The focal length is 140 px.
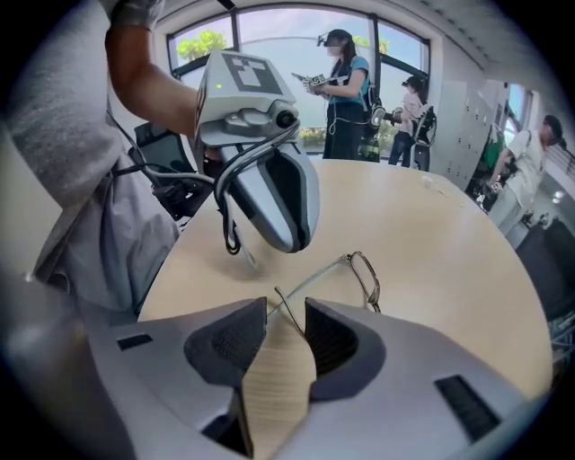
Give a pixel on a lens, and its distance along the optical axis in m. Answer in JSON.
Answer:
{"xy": [364, 274], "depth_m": 0.163}

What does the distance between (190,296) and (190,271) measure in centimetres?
4.0

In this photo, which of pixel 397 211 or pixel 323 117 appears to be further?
pixel 323 117

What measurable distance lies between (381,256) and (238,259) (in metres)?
0.210

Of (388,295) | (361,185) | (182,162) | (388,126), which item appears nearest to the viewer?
(388,295)

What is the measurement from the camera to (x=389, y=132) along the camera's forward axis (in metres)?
1.492

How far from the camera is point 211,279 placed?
165mm

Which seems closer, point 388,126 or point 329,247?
point 329,247

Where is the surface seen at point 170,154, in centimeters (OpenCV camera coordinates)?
(-105.2, -69.6, 89.7)

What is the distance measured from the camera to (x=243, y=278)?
6.60 inches

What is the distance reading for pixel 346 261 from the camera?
17.9 centimetres

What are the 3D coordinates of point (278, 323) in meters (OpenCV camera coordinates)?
(-0.009, 0.099, 0.130)

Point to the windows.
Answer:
(388, 85)

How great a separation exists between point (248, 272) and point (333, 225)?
0.158 m

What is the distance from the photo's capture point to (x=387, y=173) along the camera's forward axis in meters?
0.383

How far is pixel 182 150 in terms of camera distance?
0.986 metres

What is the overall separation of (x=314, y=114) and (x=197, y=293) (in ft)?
7.240

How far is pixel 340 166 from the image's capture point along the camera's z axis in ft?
1.375

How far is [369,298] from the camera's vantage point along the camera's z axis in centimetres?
13.9
